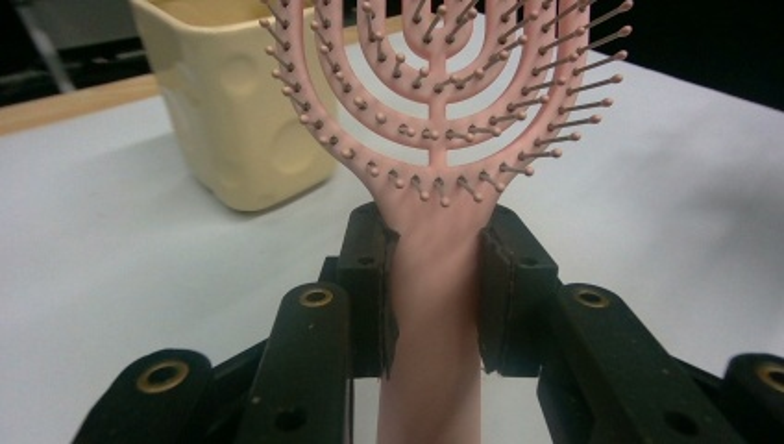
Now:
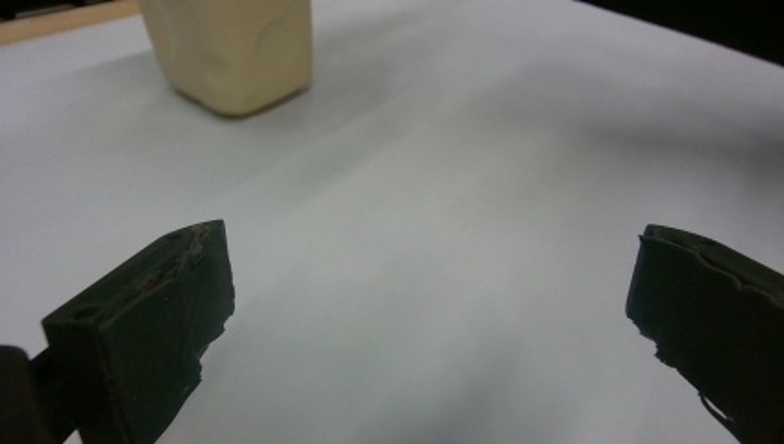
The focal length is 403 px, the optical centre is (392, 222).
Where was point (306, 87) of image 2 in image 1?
[328, 179]
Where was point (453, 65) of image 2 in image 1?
[494, 153]
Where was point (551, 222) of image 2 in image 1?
hidden
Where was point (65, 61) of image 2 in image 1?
[105, 139]
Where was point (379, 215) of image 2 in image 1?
hidden
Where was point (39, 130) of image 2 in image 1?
[59, 218]
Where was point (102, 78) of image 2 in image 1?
[133, 159]
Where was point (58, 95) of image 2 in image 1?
[87, 177]
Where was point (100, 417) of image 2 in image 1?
on the gripper
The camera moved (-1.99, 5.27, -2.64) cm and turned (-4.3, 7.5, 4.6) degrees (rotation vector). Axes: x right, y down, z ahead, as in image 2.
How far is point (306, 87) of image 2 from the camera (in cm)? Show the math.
Match in image 1: (328, 179)
Lens distortion: small
Corrected for the turn = (328, 179) rotated by (4.3, -7.5, -4.6) degrees = (267, 154)
Parallax in y = 154 − 87 = 67 px
Pixels from centre = 154 − 222 = -68 px
Depth = (focal length × move down − pixels from centre × move ahead) / parallax = (403 × 5.27 − (-68) × (-2.64)) / 67 = (2123.81 − 179.52) / 67 = 1944.29 / 67 = 29.0 cm
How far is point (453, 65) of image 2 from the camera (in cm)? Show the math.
Match in image 1: (494, 153)
Lens distortion: small
Corrected for the turn = (494, 153) rotated by (4.3, -7.5, -4.6) degrees = (434, 118)
Parallax in y = 118 − 65 = 53 px
Pixels from centre = 118 − 222 = -104 px
Depth = (focal length × move down − pixels from centre × move ahead) / parallax = (403 × 5.27 − (-104) × (-2.64)) / 53 = (2123.81 − 274.56) / 53 = 1849.25 / 53 = 34.9 cm
